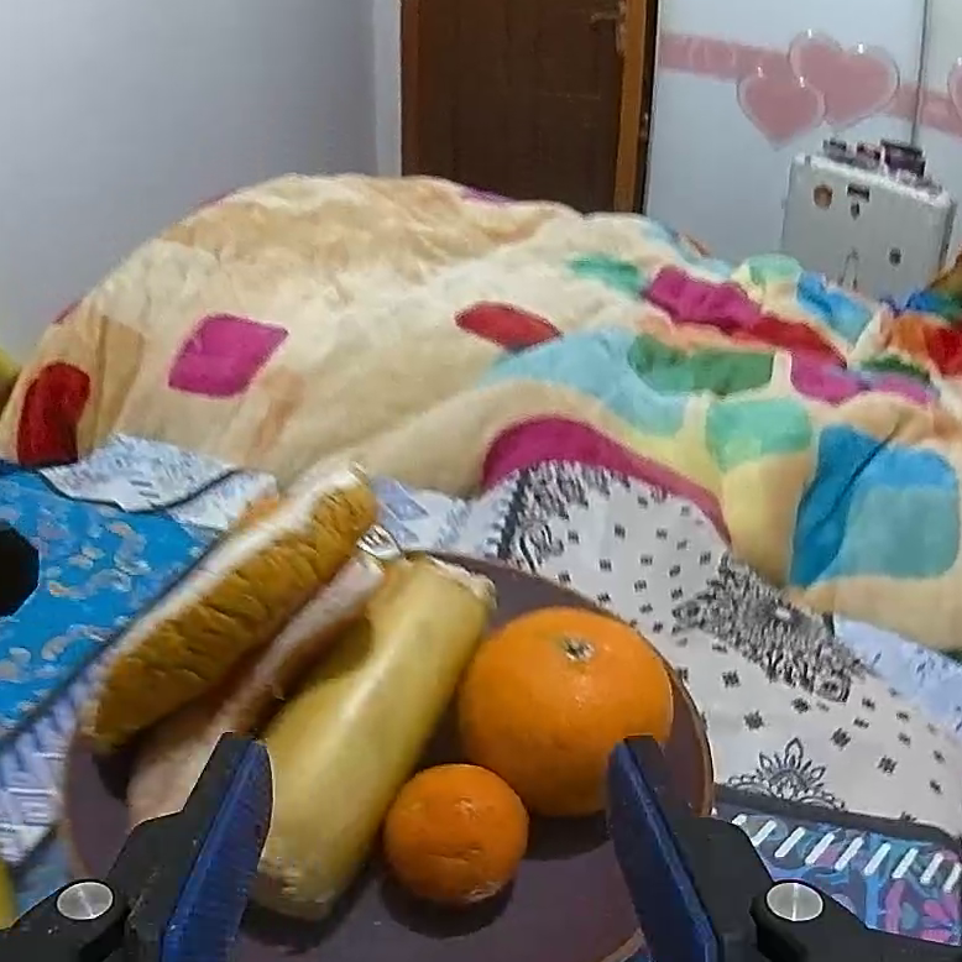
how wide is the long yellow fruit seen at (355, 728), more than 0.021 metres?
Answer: yes
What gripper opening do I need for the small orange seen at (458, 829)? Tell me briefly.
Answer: About 0.035 metres across.
